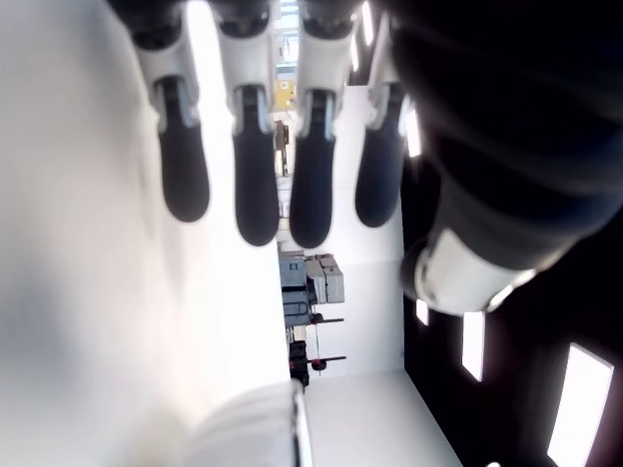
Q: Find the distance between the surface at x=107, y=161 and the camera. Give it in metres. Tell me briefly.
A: The surface at x=107, y=161 is at a depth of 0.074 metres.
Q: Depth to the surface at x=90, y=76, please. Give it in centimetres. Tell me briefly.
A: The range from the camera to the surface at x=90, y=76 is 6.5 centimetres.
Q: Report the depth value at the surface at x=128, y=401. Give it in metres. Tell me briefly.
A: From where the picture was taken, the surface at x=128, y=401 is about 0.069 metres away.
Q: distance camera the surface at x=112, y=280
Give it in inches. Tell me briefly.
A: The range from the camera to the surface at x=112, y=280 is 2.8 inches.
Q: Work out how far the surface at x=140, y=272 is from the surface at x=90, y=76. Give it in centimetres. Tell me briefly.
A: The surface at x=140, y=272 and the surface at x=90, y=76 are 4.5 centimetres apart.
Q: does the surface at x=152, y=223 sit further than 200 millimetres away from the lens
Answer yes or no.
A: no
